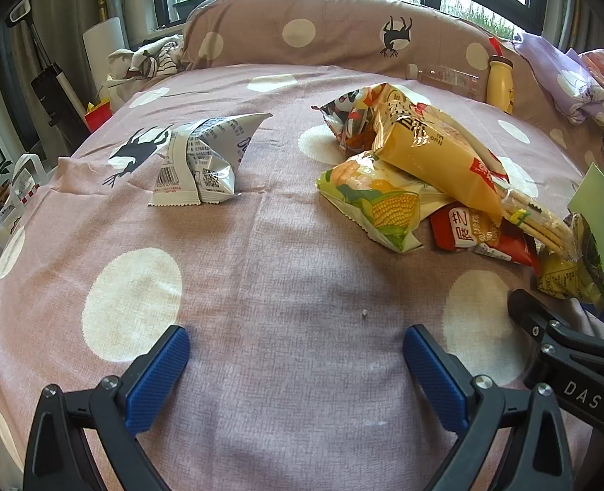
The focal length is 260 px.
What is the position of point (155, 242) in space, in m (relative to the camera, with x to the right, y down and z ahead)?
(-0.089, -0.002, 0.136)

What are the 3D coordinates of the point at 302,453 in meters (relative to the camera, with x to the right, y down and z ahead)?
(0.001, 0.077, 0.072)

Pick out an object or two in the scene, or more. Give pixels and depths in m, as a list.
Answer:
- big yellow packet (434, 158): 0.112 m
- corn-printed green packet (381, 200): 0.122 m
- white packet (203, 163): 0.137 m
- pink spotted bedspread (256, 254): 0.132 m

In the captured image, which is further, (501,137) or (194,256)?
(501,137)

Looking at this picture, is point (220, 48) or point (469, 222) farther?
point (220, 48)

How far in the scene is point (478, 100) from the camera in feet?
1.226

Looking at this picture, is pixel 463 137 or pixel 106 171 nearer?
pixel 463 137

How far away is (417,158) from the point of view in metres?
0.115

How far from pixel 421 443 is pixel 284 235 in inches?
4.90

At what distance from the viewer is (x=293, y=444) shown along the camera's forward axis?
0.243ft

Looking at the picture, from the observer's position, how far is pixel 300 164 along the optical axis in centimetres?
18.3

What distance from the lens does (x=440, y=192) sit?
0.427 ft

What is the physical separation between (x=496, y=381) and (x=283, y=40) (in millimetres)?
596

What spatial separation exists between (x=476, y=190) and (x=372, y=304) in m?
0.084

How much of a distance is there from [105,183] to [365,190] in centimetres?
21.4

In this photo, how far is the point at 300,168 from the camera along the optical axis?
18.0 centimetres

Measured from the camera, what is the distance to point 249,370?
0.094m

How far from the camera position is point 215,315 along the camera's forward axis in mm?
110
